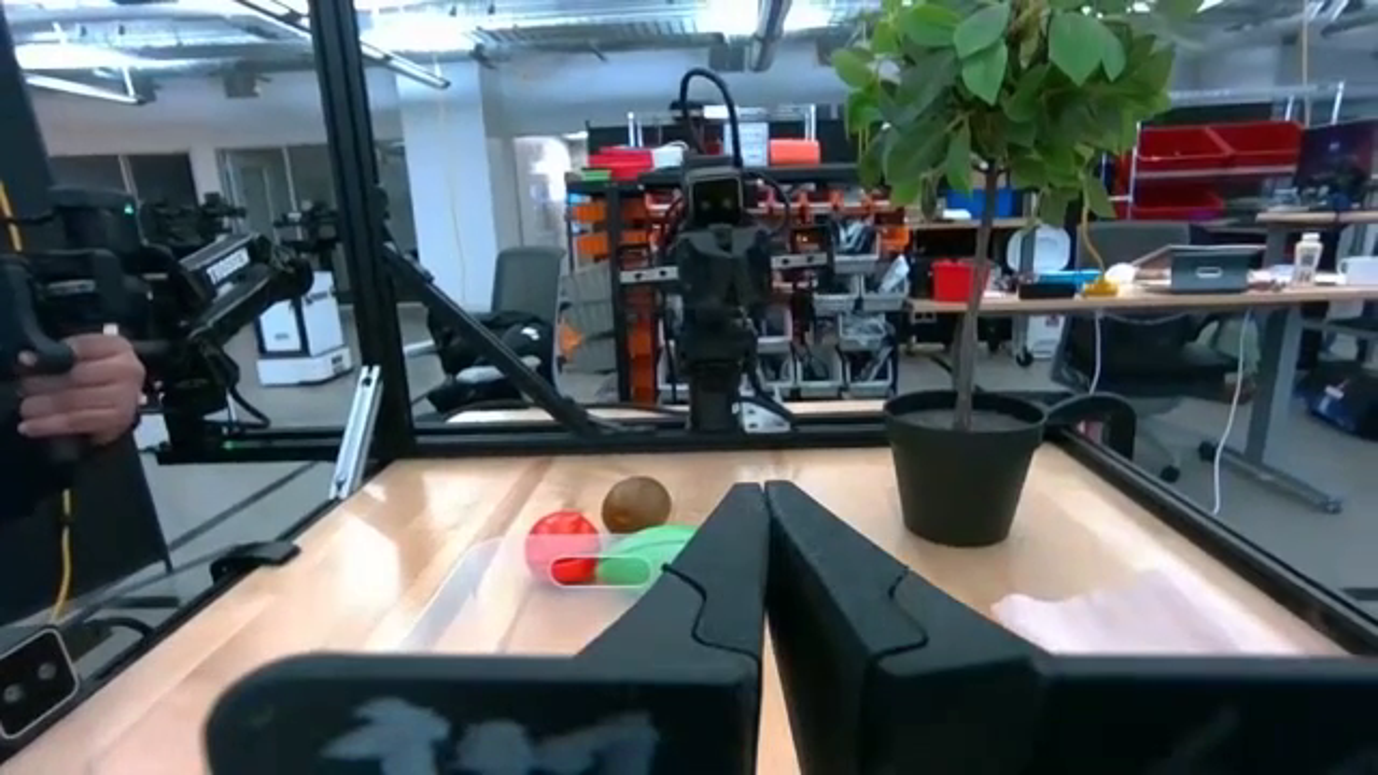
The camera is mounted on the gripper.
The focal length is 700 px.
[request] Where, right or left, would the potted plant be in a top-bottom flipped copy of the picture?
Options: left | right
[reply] right
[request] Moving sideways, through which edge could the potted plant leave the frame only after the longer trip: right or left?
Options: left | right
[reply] left
